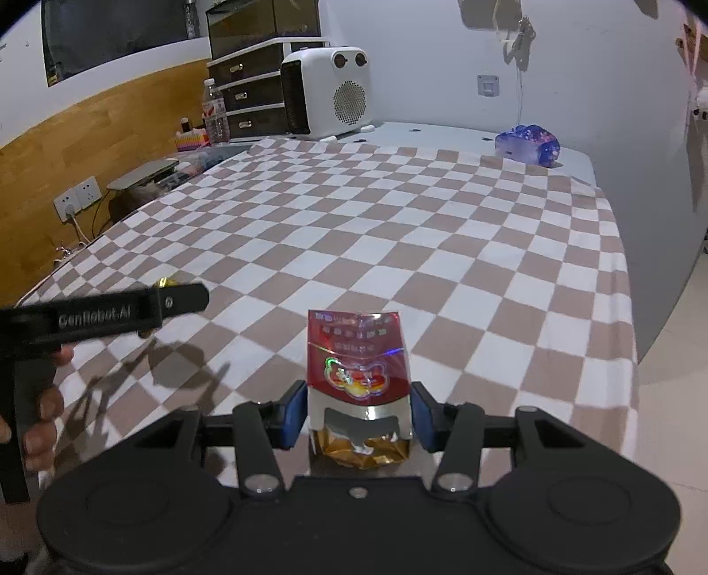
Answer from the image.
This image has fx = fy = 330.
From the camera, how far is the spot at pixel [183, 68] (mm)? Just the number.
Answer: 852
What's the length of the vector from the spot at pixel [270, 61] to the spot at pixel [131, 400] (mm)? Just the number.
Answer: 844
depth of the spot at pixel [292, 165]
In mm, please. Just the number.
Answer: 550
